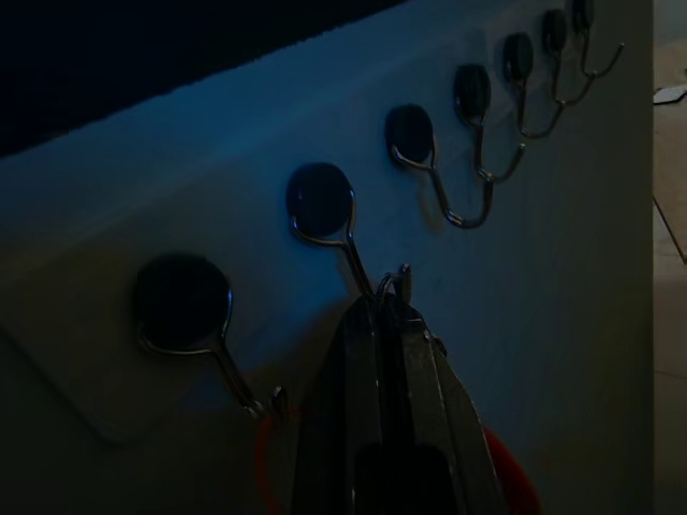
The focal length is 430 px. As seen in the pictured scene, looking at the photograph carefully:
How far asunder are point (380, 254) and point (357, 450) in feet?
0.226

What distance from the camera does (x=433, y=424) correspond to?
68mm

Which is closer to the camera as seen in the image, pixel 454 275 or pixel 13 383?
pixel 13 383

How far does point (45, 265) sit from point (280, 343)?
51mm

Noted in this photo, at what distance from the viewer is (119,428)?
0.083m

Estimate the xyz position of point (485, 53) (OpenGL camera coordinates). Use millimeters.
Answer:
(54, 78, -161)

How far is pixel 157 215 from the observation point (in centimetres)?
8.3

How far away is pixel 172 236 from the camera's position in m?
0.086

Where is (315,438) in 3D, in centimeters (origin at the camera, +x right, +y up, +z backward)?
(-0.5, -2.9, -7.0)

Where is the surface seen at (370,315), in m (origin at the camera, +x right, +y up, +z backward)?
(0.006, -0.012, -0.092)

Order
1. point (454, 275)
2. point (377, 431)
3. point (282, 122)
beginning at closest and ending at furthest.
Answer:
point (377, 431), point (282, 122), point (454, 275)

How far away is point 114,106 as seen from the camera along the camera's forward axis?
3.05 inches

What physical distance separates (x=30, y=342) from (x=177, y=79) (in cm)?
5.5

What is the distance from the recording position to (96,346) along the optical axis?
0.258ft

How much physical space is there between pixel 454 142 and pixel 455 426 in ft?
0.349

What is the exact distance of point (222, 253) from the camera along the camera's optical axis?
0.306 feet

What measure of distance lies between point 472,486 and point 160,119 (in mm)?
84

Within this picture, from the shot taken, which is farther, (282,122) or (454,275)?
(454,275)

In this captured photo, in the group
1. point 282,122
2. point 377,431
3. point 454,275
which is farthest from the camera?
point 454,275

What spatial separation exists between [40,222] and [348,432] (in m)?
0.062

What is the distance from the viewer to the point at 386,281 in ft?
0.404

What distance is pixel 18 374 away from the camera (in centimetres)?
7.1

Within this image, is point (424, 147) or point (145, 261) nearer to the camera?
point (145, 261)
